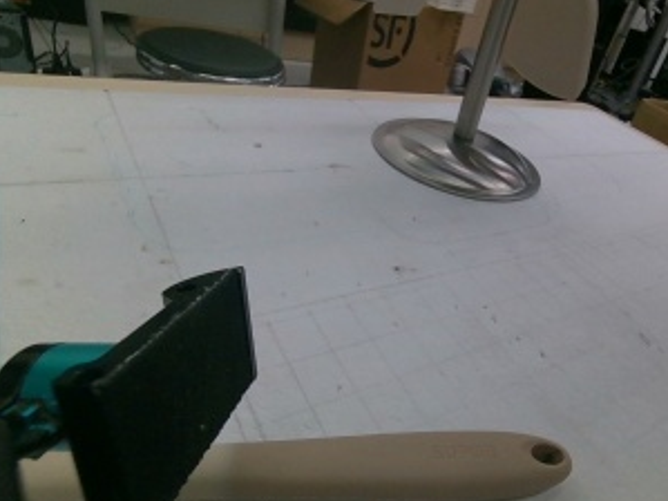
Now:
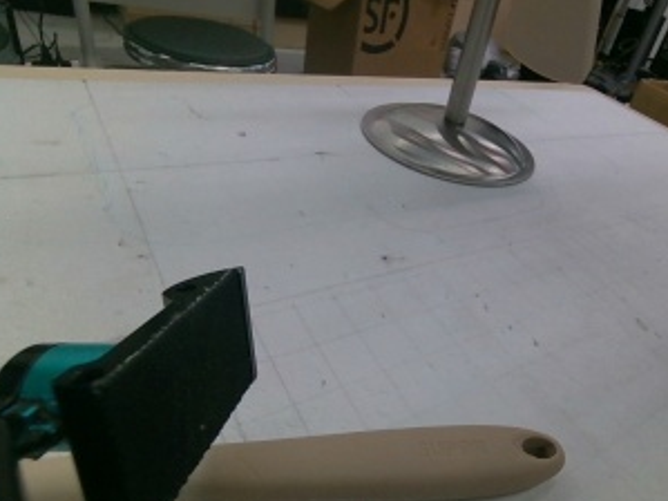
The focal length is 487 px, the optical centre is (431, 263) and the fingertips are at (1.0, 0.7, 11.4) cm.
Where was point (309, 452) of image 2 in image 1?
[328, 452]
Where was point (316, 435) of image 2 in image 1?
[332, 436]
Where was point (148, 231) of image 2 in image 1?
[170, 237]
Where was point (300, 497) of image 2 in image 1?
[319, 495]
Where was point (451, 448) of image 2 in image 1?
[463, 452]
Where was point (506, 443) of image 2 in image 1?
[515, 449]
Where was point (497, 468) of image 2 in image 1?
[506, 473]
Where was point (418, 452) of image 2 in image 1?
[432, 455]
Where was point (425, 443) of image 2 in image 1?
[438, 447]
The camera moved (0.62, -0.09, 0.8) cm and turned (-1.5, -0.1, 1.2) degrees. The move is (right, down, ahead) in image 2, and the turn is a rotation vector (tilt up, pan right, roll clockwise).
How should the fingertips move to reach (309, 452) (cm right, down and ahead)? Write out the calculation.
Match in image 1: (328, 452)
Lens distortion: small
Corrected for the turn = (328, 452) rotated by (1.5, 0.1, -1.2) degrees = (334, 439)
Parallax in x = 334 - 309 = 25 px
Pixels from centre = 334 - 431 = -97 px
Depth = (focal length * move right - pixels from centre * move ahead) / parallax = (487 * 0.62 - (-97) * 0.8) / 25 = (301.94 - (-77.6)) / 25 = 379.54 / 25 = 15.2 cm
Right of the camera = (x - centre x) * depth / focal length = (309 - 431) * 15.2 / 487 = -3.8 cm
Down from the camera = (y - centre y) * depth / focal length = (452 - 263) * 15.2 / 487 = 5.9 cm
From the fingertips = (right, down, depth) - fingertips = (-3.8, 5.9, 15.2) - (1.0, 0.7, 11.4) = (-4.8, 5.2, 3.8) cm
If I closed now, would that point be between the fingertips? no
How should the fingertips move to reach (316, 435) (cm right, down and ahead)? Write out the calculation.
Match in image 1: (332, 436)
Lens distortion: small
Corrected for the turn = (332, 436) rotated by (1.5, 0.1, -1.2) degrees = (337, 424)
Parallax in x = 337 - 316 = 21 px
Pixels from centre = 337 - 431 = -94 px
Depth = (focal length * move right - pixels from centre * move ahead) / parallax = (487 * 0.62 - (-94) * 0.8) / 21 = (301.94 - (-75.2)) / 21 = 377.14 / 21 = 18.0 cm
Right of the camera = (x - centre x) * depth / focal length = (316 - 431) * 18.0 / 487 = -4.3 cm
Down from the camera = (y - centre y) * depth / focal length = (435 - 263) * 18.0 / 487 = 6.4 cm
From the fingertips = (right, down, depth) - fingertips = (-4.3, 6.4, 18.0) - (1.0, 0.7, 11.4) = (-5.3, 5.7, 6.6) cm
If I closed now, would that point be between the fingertips? no
